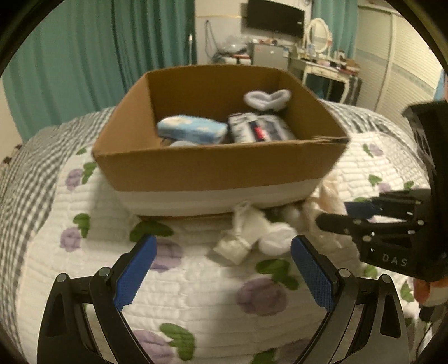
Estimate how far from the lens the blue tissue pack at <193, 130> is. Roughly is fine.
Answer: Looks like 18 cm.
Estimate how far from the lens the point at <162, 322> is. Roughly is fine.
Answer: Looks like 12 cm.
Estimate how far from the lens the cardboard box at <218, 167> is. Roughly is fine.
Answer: Looks like 12 cm.
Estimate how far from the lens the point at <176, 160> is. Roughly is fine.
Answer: Looks like 11 cm.
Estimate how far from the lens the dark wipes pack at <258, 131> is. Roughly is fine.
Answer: Looks like 19 cm.
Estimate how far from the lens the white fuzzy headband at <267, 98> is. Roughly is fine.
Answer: Looks like 22 cm.
